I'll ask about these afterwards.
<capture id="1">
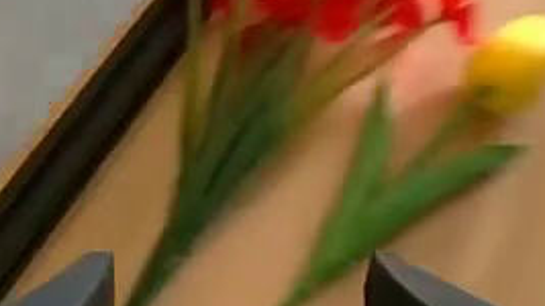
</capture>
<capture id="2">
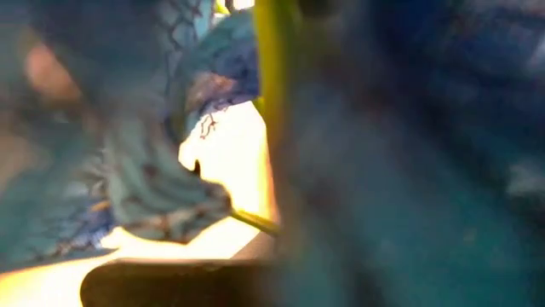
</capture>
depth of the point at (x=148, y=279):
3.6 centimetres.
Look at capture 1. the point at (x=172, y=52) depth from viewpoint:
30.0 centimetres.
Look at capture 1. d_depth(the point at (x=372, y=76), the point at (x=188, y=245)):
4.6 centimetres.
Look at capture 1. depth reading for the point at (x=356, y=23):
30.9 centimetres.
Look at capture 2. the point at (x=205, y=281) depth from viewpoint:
3.6 centimetres.
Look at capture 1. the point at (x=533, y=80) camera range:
28.2 centimetres.
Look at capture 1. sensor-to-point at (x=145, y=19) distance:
29.8 centimetres.
